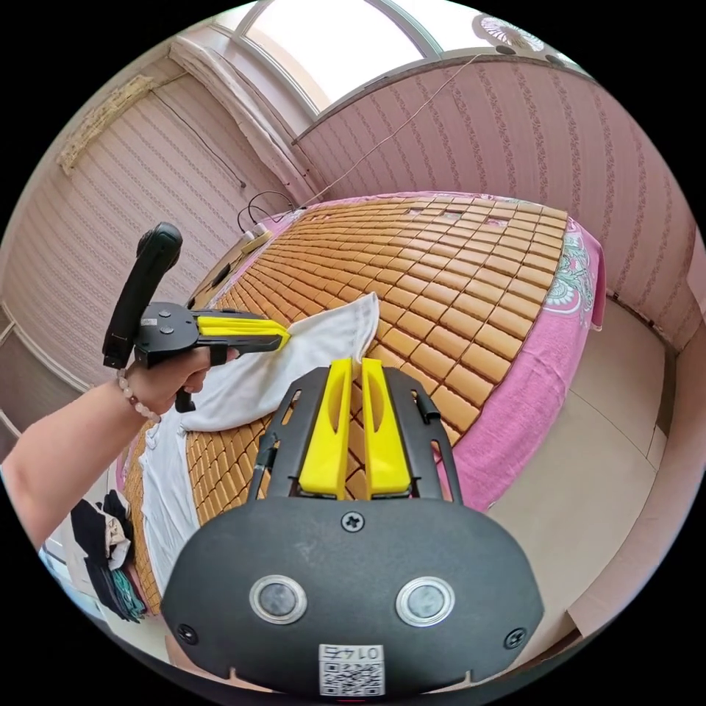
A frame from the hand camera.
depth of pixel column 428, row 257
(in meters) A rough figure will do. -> around 0.25 m
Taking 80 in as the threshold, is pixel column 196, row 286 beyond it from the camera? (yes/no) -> no
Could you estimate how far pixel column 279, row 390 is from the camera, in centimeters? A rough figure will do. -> around 26 cm
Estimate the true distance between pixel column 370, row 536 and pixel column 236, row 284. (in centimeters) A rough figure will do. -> around 84 cm
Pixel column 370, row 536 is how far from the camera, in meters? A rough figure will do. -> around 0.04 m
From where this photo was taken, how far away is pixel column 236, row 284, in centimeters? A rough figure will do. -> around 67 cm
